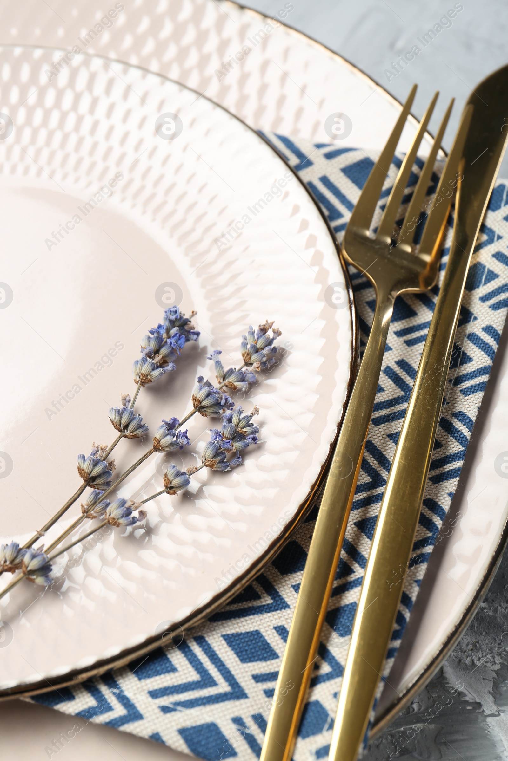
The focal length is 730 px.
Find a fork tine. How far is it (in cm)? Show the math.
Position in the image: (443, 183)
Endpoints: (430, 258), (469, 106)
Apparent size = √((469 - 430)² + (258 - 106)²) = 157 px
Actual size ≈ 4.5 cm
Depth = focal length · actual size / apparent size = 730 · 4.5 / 157 = 20.9 cm
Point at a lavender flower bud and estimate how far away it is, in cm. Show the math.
Position in the image: (260, 346)
Endpoints: (253, 369), (267, 320)
Apparent size = √((267 - 253)² + (369 - 320)²) = 51 px
Actual size ≈ 1.3 cm
Depth = focal length · actual size / apparent size = 730 · 1.3 / 51 = 18.6 cm
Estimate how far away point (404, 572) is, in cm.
16.2
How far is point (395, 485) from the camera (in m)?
0.171
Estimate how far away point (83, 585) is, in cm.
16.7
